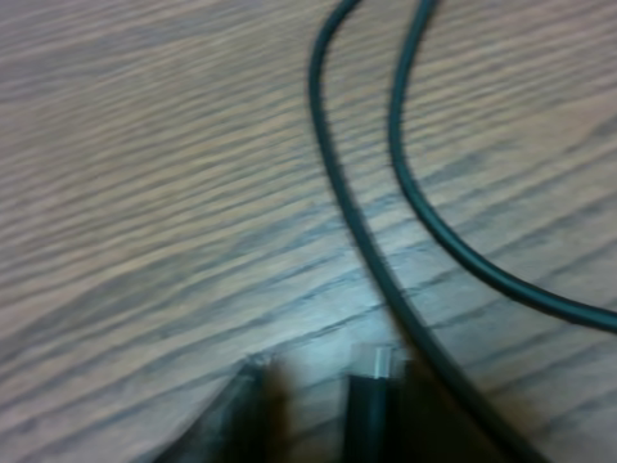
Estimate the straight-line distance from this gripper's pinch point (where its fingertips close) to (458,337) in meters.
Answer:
0.030

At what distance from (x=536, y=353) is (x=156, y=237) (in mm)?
106

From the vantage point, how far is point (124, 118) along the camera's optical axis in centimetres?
14.5

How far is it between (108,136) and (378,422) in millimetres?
122

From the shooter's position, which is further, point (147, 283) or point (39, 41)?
point (39, 41)

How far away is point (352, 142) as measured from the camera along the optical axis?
0.404 feet

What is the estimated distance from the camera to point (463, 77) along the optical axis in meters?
0.124

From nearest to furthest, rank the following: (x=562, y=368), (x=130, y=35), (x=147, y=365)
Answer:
(x=562, y=368) → (x=147, y=365) → (x=130, y=35)

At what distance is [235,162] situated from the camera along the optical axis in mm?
129

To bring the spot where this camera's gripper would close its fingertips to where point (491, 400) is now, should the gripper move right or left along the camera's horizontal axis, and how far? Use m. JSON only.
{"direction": "right", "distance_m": 0.034}

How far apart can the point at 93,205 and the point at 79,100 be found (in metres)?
0.044

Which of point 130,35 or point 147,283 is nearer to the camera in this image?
point 147,283

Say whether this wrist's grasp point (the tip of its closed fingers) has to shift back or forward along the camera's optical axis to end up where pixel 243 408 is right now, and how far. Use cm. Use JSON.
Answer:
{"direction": "back", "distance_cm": 2.0}

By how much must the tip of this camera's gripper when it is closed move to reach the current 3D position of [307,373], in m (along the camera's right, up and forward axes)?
(-0.007, 0.000, 0.008)

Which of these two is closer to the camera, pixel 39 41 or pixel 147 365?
pixel 147 365

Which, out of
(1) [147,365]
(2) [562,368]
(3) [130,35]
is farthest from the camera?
(3) [130,35]

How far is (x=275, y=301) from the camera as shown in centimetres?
11.1

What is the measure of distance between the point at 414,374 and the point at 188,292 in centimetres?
6.5

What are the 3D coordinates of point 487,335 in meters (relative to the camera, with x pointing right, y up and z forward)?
(0.043, -0.025, 0.097)

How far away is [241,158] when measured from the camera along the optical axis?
129mm

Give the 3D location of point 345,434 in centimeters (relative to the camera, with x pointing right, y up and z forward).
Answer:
(0.8, -4.6, 9.4)

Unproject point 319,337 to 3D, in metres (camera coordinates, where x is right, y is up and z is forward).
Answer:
(0.003, -0.027, 0.105)

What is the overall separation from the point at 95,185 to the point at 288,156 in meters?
0.063

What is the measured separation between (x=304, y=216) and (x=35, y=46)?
133mm

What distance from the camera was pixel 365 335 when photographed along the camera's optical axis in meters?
0.103

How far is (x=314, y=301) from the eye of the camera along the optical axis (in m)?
0.108

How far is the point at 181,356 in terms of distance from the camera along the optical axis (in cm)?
11.1
